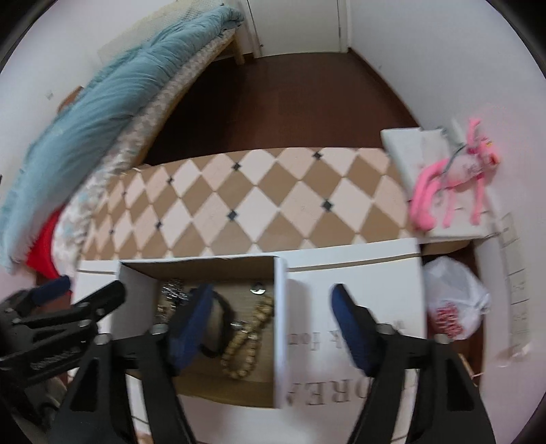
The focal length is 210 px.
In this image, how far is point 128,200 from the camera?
12.92 inches

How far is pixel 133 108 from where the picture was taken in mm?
435

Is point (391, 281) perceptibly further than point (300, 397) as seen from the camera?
Yes

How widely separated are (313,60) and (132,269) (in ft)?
6.67

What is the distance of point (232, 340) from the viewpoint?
19.8 centimetres

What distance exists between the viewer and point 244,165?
0.30 m

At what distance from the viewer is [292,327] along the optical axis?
0.662 ft

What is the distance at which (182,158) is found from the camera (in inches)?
40.78

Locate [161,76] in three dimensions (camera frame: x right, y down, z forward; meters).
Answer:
(-0.382, -0.544, 0.509)

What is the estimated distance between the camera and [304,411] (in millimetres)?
159

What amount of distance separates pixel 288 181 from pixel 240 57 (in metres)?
2.04

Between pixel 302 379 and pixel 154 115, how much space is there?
758mm

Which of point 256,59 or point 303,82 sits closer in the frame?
point 303,82

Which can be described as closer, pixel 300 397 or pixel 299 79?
pixel 300 397

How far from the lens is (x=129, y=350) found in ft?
0.20

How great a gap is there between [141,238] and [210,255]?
0.14 m

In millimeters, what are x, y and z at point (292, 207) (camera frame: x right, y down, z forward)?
(26, -31, 261)
